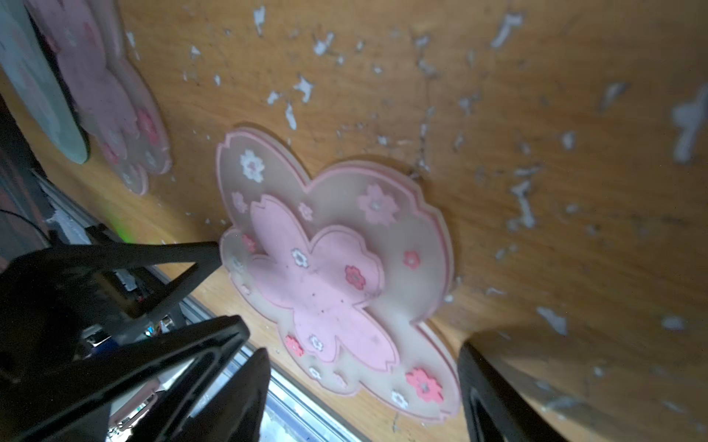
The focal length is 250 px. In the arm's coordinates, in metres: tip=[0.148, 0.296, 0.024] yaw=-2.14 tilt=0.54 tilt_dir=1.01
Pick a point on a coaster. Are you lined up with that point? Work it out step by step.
Coaster: at (336, 276)
Where the gripper would land: (379, 324)
Error right in the picture ≈ -0.022 m
Error up in the picture ≈ 0.017 m
Picture right, in the arm's axes = (cos(yaw), sin(yaw)) = (cos(-2.14), sin(-2.14)) = (-0.539, -0.842)
Picture up, in the arm's axes = (-sin(yaw), cos(yaw)) = (0.842, -0.539)
Move = error right × picture right + error up × picture up = -0.022 × (-0.539, -0.842) + 0.017 × (0.842, -0.539) = (0.026, 0.009) m
Target = tip + move = (0.148, 0.296) + (0.026, 0.009) = (0.174, 0.305) m
Distance to move = √(0.026² + 0.009²) = 0.028 m
Lined up (within 0.02 m)? 0.028 ≥ 0.02, so no
